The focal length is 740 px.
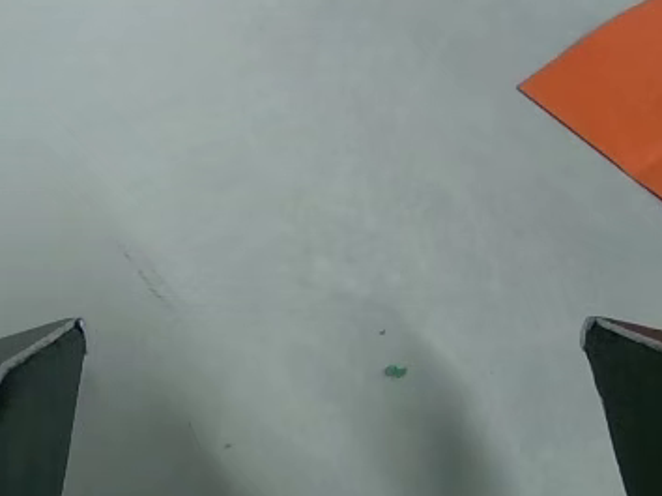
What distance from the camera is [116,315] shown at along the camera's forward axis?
137 millimetres

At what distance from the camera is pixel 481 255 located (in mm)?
159

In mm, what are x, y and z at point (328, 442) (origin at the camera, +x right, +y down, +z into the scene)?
(-1, 35, 130)

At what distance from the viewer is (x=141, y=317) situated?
13.7 cm

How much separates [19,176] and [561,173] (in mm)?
120

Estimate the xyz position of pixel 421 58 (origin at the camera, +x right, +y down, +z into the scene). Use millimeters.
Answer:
(22, -47, 188)

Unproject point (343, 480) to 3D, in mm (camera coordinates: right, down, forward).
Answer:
(2, 40, 126)

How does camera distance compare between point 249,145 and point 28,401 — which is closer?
point 28,401

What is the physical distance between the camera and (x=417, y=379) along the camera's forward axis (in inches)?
5.47

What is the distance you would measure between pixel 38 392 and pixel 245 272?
0.229 ft

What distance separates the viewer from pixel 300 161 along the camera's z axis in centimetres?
16.5

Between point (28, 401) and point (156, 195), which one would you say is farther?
point (156, 195)

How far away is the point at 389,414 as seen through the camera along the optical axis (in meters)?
0.13

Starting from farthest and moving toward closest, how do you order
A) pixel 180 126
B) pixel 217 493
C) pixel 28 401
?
pixel 180 126, pixel 217 493, pixel 28 401

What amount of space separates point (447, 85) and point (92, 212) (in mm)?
91

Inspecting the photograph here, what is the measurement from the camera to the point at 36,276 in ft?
0.45

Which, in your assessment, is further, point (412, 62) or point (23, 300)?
point (412, 62)

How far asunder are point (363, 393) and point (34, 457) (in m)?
0.07

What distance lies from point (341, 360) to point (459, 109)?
0.07 metres

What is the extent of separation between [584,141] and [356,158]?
0.186 ft

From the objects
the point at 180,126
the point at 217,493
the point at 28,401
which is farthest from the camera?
the point at 180,126

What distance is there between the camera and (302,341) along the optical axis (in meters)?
0.14

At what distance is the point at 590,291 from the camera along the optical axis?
0.16 metres
